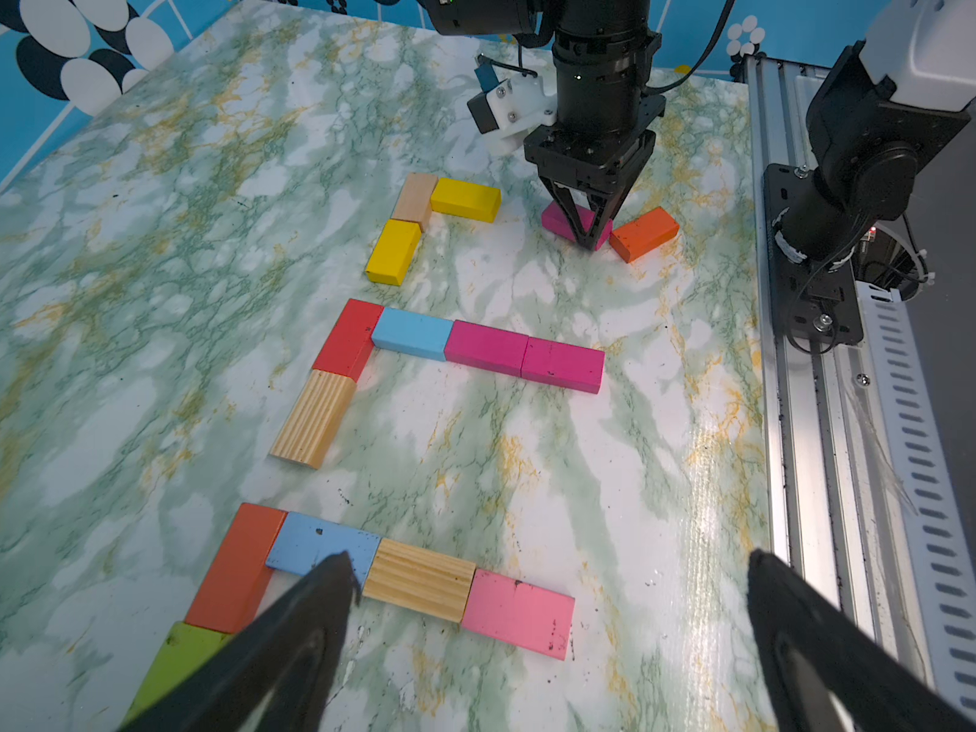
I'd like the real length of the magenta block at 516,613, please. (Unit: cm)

6 centimeters

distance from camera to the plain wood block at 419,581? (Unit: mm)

239 millimeters

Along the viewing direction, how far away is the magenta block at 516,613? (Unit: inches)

9 inches

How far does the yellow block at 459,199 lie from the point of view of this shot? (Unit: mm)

388 millimeters

